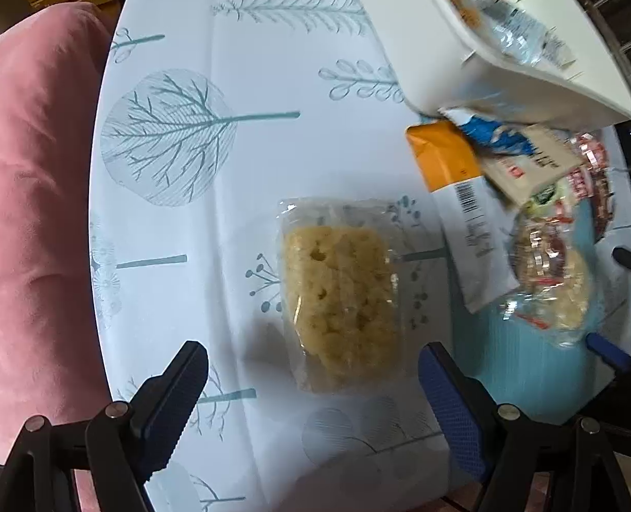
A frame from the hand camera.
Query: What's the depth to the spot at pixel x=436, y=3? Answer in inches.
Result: Approximately 4.9 in.
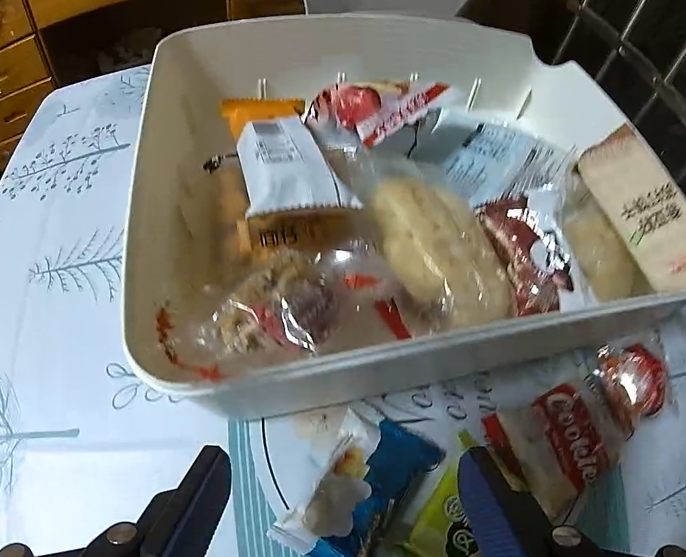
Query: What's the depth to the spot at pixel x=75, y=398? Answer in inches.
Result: Approximately 7.4 in.
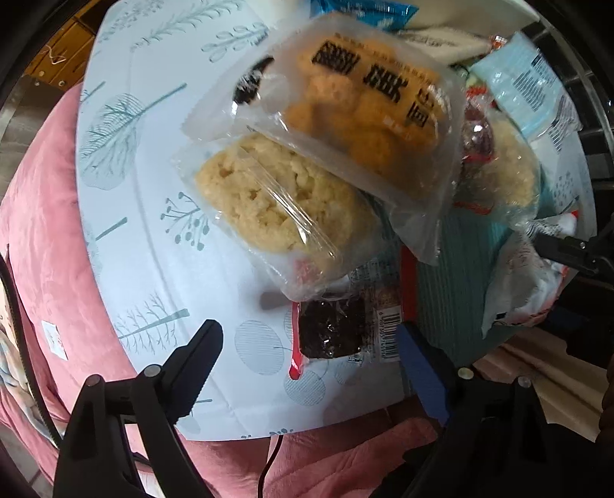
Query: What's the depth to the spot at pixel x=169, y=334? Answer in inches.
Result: Approximately 7.0 in.
